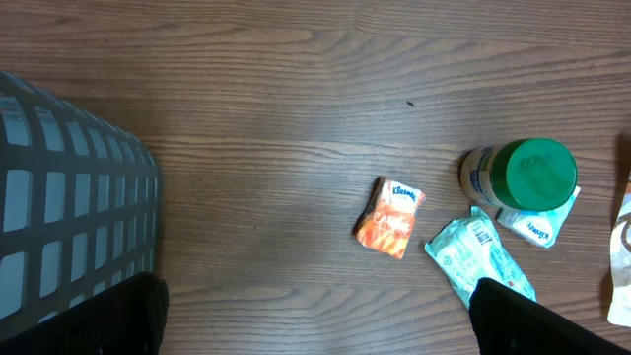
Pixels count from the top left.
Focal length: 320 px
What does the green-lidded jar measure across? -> 6.1 cm.
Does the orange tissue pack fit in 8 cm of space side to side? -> Yes.
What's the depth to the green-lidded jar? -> 27.7 cm.
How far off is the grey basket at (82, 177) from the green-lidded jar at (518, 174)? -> 32.9 cm.
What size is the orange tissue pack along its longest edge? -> 7.2 cm.
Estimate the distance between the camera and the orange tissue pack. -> 32.6 cm.
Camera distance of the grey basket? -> 19.3 cm.
